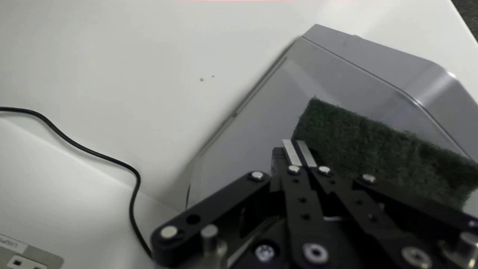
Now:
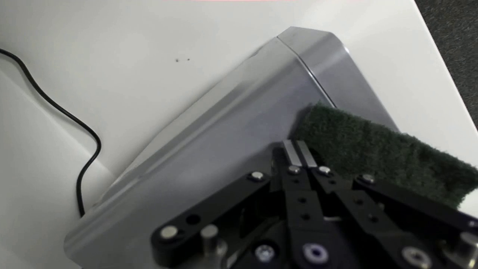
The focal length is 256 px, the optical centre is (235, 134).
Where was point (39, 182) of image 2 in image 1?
[98, 230]
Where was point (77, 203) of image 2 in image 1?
[137, 240]
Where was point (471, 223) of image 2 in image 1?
on the gripper
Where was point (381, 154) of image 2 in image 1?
moved
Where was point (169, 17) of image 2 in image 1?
[187, 39]
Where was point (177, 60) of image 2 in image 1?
[201, 80]
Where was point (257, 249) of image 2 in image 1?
on the gripper
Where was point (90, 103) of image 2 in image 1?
[121, 140]
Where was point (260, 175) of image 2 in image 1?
on the gripper
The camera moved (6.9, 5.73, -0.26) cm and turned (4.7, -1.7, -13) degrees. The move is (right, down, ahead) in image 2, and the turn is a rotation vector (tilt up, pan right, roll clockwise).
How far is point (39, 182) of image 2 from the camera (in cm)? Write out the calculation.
Same point in image 1: (98, 230)
Lens distortion: small
Corrected for the turn = (98, 230) rotated by (-4.7, 1.7, 13) degrees = (83, 219)
Parallax in x = 83 − 39 = 44 px
Pixels from centre = 83 − 235 = -152 px
Depth = (focal length × move right − pixels from centre × move ahead) ÷ parallax = (256 × 6.9 − (-152) × (-0.26)) ÷ 44 = (1766.4 − 39.52) ÷ 44 = 1726.88 ÷ 44 = 39.2 cm
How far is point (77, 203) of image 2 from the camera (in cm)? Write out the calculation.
Same point in image 1: (137, 240)
Lens distortion: small
Corrected for the turn = (137, 240) rotated by (-4.7, 1.7, 13) degrees = (118, 239)
Parallax in x = 118 − 77 = 41 px
Pixels from centre = 118 − 235 = -117 px
Depth = (focal length × move right − pixels from centre × move ahead) ÷ parallax = (256 × 6.9 − (-117) × (-0.26)) ÷ 41 = (1766.4 − 30.42) ÷ 41 = 1735.98 ÷ 41 = 42.3 cm
